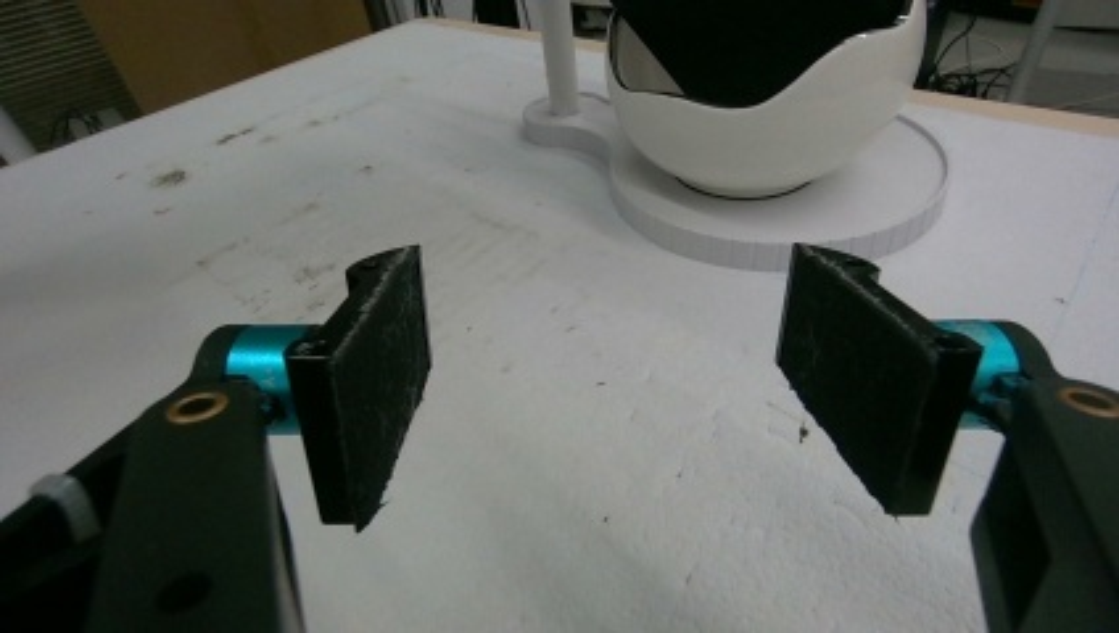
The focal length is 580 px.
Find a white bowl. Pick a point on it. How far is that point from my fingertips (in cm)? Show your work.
Where the fingertips would meet: at (604, 349), depth ≈ 11.2 cm
White bowl: at (764, 125), depth ≈ 22.2 cm
Forward = object depth - fingertip depth = 22.2 - 11.2 = 11.0 cm
Right of the fingertips ≈ 7.1 cm
Down from the fingertips ≈ -8.0 cm
Straight-line distance = sqrt(forward^2 + right^2 + down^2) = sqrt(11.0^2 + 7.1^2 + (-8.0)^2) = 15.3 cm
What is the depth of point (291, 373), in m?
0.073
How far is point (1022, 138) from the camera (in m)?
0.308
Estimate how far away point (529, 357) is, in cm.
23.0
